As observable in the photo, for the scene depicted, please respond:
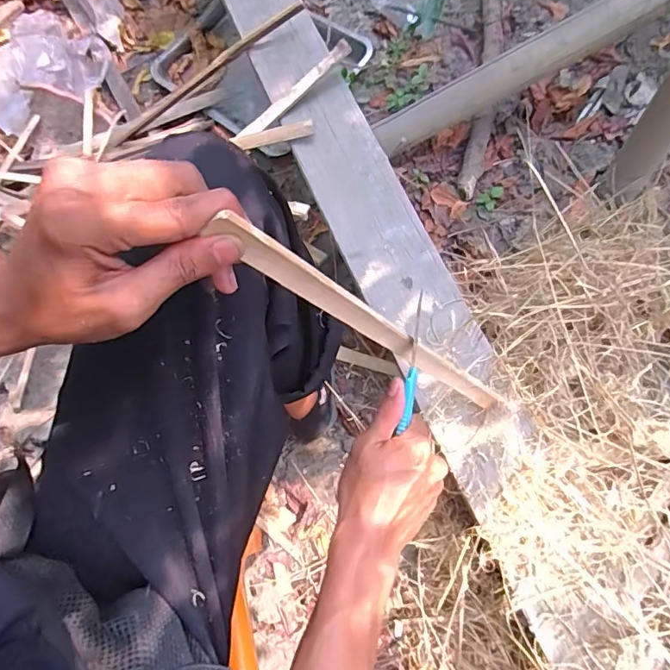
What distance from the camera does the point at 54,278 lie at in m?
0.207

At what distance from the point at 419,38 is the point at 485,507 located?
0.911 meters

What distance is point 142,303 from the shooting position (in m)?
0.221

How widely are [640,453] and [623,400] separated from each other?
2.79 inches

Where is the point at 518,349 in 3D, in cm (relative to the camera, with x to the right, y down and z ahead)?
(25.6, 2.0, 67.5)

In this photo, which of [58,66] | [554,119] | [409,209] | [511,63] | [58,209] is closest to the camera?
[58,209]

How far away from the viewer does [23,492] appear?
1.145 feet

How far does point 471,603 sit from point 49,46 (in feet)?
4.055

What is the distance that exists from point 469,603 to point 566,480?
0.668ft

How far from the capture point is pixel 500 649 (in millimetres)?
571

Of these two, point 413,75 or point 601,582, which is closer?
point 601,582

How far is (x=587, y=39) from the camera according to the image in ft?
2.385

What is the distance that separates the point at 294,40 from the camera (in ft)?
2.481

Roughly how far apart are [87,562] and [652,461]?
61.6 centimetres

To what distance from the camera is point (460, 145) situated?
0.904 m

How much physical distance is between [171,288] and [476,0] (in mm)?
1092

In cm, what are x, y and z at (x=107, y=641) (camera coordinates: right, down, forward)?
(-13.1, 17.6, 28.5)

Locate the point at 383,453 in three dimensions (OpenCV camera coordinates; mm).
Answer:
(37, 89, 367)

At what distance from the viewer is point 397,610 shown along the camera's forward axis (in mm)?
645

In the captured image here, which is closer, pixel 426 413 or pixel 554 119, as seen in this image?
pixel 426 413

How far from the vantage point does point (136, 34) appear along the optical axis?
1.120 metres

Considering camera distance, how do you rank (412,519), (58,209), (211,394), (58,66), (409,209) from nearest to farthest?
(58,209) → (211,394) → (412,519) → (409,209) → (58,66)
